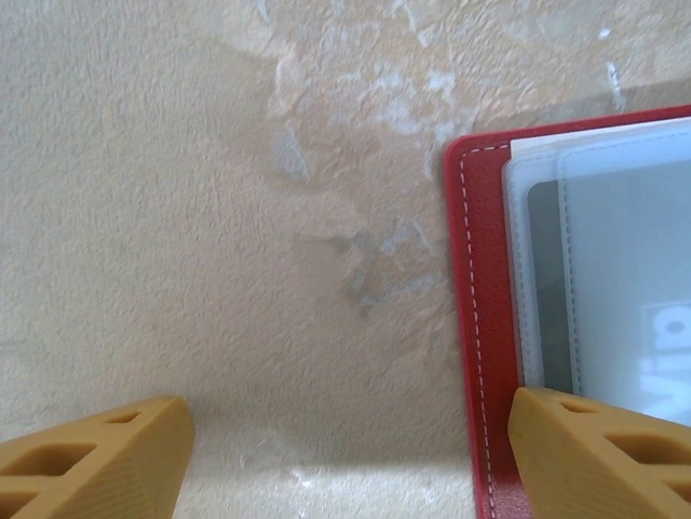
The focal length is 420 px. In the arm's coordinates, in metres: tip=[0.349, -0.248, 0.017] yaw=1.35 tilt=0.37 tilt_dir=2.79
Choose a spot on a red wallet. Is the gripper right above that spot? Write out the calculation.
Red wallet: at (476, 159)
Where the gripper would land: (344, 406)
Error right in the picture ≈ 0.028 m
Error up in the picture ≈ 0.055 m
Picture right, in the arm's axes = (cos(yaw), sin(yaw)) = (cos(1.35), sin(1.35)) = (0.219, 0.976)
Picture up, in the arm's axes = (-sin(yaw), cos(yaw)) = (-0.976, 0.219)
Move = error right × picture right + error up × picture up = 0.028 × (0.219, 0.976) + 0.055 × (-0.976, 0.219) = (-0.048, 0.039) m
New position = tip + move = (0.349, -0.248) + (-0.048, 0.039) = (0.301, -0.209) m
Length of the move = √((-0.048)² + 0.039²) = 0.062 m
Lined up (within 0.02 m)? 0.062 ≥ 0.02, so no
